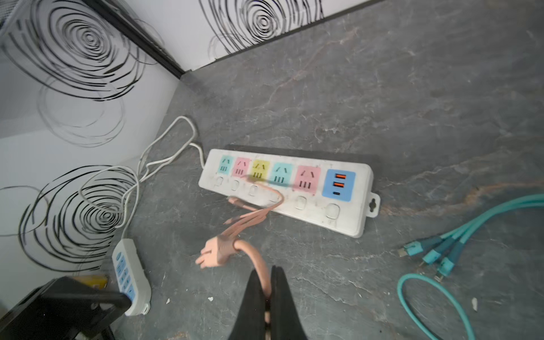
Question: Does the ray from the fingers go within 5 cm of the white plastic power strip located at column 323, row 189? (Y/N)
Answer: N

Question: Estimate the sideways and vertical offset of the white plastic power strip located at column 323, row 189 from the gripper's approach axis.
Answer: 2.9 in right; 1.6 in down.

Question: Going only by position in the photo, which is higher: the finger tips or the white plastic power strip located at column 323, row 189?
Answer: The white plastic power strip located at column 323, row 189.

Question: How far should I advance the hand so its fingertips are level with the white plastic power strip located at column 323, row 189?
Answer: Approximately 5.4 in.

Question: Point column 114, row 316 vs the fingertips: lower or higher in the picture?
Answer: Lower.

